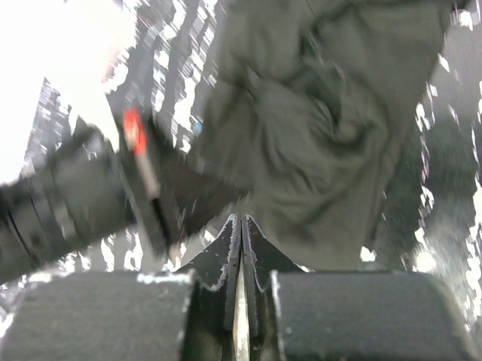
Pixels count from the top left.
Operator: Moving forward 7 centimetres along where it's aimed, does the hand stay short of the dark cloth @ <317, 93>? (Y/N)
Robot: Y
Operator: The dark cloth @ <317, 93>, left or right of the fingertips, and how much in centimetres? No need to be exact.
Robot: right by 8 centimetres
